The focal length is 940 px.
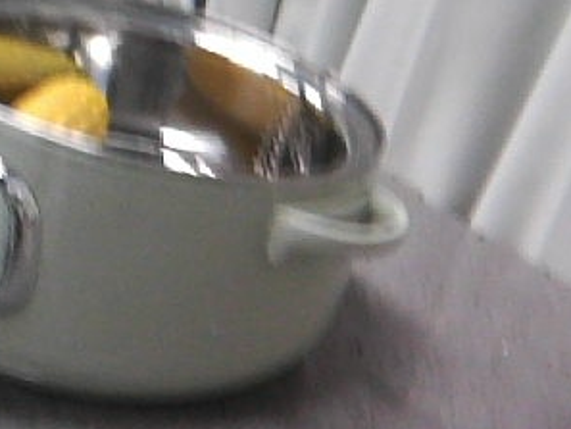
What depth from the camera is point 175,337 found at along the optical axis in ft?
1.368

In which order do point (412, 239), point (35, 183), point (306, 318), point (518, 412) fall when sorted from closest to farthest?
point (35, 183)
point (306, 318)
point (518, 412)
point (412, 239)

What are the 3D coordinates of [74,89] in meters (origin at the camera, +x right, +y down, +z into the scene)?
(-0.111, -0.066, 0.532)

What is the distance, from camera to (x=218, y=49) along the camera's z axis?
579 mm

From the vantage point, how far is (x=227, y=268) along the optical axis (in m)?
0.407

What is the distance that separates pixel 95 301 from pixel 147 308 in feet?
0.068

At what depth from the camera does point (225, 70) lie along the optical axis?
57.9 cm

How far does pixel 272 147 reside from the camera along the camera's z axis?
565mm

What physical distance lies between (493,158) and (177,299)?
1.492ft

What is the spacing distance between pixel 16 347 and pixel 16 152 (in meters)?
0.085

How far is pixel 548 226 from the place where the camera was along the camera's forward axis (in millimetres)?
731

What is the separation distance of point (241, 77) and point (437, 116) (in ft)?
0.873

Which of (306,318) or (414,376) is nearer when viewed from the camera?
(306,318)

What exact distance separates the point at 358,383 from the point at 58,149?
0.742ft

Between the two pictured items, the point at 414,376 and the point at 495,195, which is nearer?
the point at 414,376

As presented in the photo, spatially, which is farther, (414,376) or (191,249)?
(414,376)

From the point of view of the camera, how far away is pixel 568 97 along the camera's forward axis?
0.711m

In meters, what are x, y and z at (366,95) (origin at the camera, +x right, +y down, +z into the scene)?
(0.071, -0.105, 0.839)

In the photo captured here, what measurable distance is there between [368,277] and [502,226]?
179 mm

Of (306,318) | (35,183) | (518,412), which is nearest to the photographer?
(35,183)

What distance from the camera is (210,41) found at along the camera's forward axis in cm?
58.1

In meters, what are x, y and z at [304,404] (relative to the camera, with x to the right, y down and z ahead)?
(0.010, 0.100, 0.492)

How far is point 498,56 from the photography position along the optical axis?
29.67 inches
